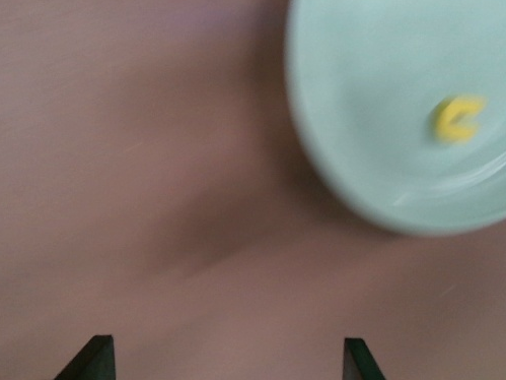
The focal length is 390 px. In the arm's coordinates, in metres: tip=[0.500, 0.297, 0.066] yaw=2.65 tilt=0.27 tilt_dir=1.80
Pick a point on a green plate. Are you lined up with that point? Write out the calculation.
Green plate: at (391, 37)
Where the gripper would land: (217, 269)
Offset right in the picture ≈ 0.094 m
Offset up in the picture ≈ 0.126 m
Picture right, in the arm's axes = (cos(yaw), sin(yaw)) = (cos(2.65), sin(2.65)) = (-0.882, 0.472)
Picture up, in the arm's axes = (-sin(yaw), cos(yaw)) = (-0.472, -0.882)
Move = offset right * picture right + offset up * picture up = 0.094 * (-0.882, 0.472) + 0.126 * (-0.472, -0.882) = (-0.142, -0.067) m
New position = tip + move = (0.500, 0.297) + (-0.142, -0.067) = (0.358, 0.230) m
Distance to move = sqrt((-0.142)^2 + (-0.067)^2) = 0.157 m
Lined up (within 0.02 m)? 0.157 >= 0.02, so no
